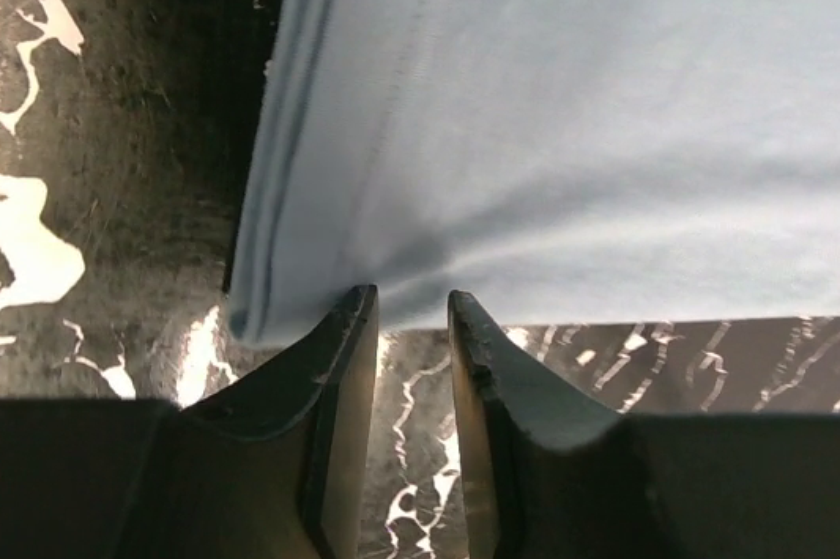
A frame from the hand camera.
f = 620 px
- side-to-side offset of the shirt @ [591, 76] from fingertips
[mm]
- 42 mm right
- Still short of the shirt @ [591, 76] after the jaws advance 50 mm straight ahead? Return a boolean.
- false
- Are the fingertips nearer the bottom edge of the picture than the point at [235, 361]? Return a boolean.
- false
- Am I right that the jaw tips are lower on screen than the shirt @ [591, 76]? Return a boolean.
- true
